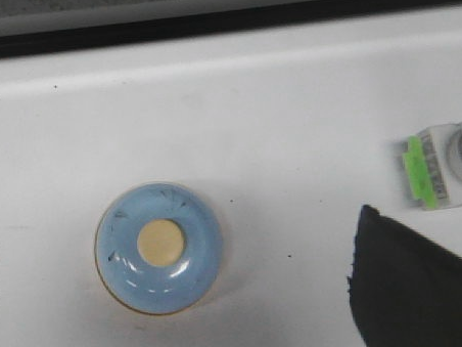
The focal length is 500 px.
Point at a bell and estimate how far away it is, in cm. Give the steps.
Location: (157, 248)
Endpoints: (112, 294), (204, 202)
Size in the image = sqrt((204 - 112)**2 + (294 - 202)**2) = 130 px
Actual size ~ 5.8 cm
Distance from the camera = focal length * actual size / size in the image = 500 * 5.8 / 130 = 22.3 cm
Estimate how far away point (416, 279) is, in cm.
7.9
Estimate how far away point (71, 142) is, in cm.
26.7
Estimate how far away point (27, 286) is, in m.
0.246
